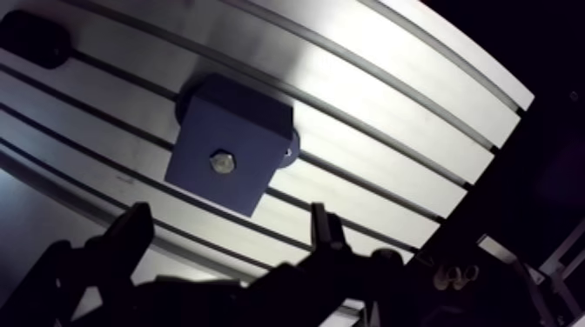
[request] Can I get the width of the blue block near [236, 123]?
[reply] 74 mm
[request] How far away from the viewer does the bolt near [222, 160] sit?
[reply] 232 mm
